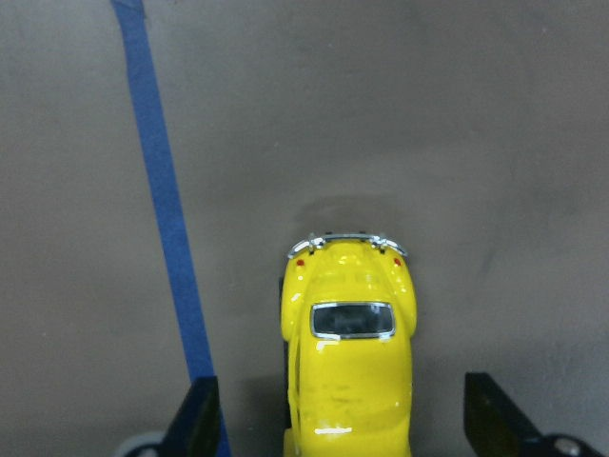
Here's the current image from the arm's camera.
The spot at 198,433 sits 4 in from the camera.
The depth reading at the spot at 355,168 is 6 in.
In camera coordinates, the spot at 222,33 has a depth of 6 in.
